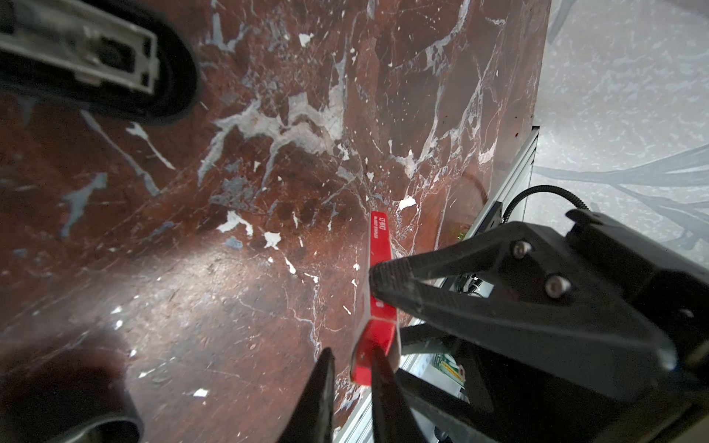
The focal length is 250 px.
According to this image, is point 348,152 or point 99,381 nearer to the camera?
point 99,381

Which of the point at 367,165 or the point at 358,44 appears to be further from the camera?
the point at 367,165

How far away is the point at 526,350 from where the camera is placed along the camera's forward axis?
0.245ft

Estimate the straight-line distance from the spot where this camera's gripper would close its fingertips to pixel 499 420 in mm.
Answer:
67

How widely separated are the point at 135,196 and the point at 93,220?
1.3cm

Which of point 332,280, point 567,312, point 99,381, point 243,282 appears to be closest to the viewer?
point 567,312

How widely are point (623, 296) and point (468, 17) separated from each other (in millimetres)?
235

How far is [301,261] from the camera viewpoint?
0.511 feet

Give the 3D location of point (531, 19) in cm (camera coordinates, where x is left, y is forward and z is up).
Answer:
(-23.5, 32.7, 24.8)

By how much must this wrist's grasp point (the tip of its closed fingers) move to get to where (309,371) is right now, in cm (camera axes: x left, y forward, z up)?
(3.3, 9.8, -5.8)

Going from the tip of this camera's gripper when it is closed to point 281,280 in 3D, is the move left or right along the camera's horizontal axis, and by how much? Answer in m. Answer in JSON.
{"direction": "left", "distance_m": 0.042}

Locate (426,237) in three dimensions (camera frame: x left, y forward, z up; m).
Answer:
(-0.082, 0.276, -0.018)

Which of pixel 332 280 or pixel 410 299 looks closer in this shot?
pixel 410 299

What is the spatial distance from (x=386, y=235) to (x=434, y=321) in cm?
4.6

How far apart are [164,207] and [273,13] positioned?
0.290 ft

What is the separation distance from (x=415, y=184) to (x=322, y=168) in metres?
0.112

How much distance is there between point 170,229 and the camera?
0.101 meters

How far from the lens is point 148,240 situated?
0.097m

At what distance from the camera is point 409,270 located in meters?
0.094

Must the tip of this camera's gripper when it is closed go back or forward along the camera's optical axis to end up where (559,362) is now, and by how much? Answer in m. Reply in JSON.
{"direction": "back", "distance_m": 0.022}

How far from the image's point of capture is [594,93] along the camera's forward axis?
43.5cm

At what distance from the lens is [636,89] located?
0.401 m

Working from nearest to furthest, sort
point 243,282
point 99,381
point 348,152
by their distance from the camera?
point 99,381
point 243,282
point 348,152

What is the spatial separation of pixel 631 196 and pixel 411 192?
0.560 meters

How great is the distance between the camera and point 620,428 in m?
0.075

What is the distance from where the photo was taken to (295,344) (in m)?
0.172

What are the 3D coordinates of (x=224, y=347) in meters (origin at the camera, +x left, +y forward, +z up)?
(0.069, 0.133, -0.063)
